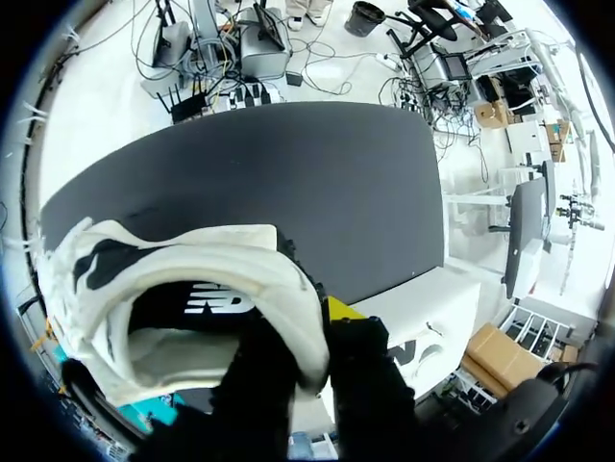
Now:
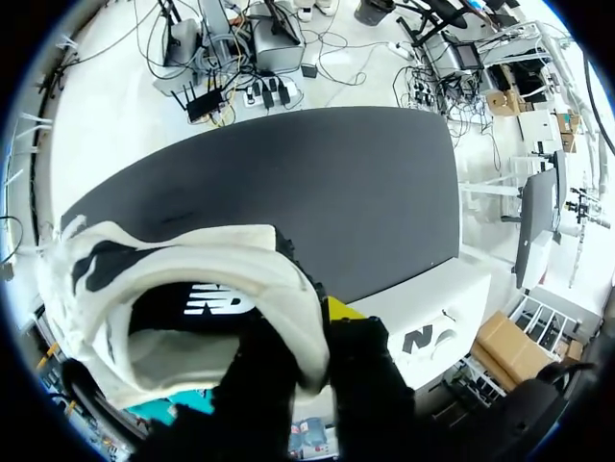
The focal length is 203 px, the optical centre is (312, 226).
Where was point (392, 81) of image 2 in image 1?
[378, 91]
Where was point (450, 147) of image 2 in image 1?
[433, 152]
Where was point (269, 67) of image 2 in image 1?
[254, 73]
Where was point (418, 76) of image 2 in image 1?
[405, 87]
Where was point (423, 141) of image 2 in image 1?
[402, 139]
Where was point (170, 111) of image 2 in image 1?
[156, 113]
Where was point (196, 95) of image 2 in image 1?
[181, 99]
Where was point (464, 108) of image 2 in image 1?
[451, 119]
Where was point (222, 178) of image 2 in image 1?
[183, 173]
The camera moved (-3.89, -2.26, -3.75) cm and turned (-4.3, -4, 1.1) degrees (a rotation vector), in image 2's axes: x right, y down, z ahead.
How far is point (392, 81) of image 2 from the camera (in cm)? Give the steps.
In image 1: (378, 91)
Lens distortion: too large to triangulate
Estimated depth ≈ 108.1 cm
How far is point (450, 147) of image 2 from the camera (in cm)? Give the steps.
In image 1: (433, 152)
Lens distortion: too large to triangulate
Estimated depth ≈ 40.5 cm
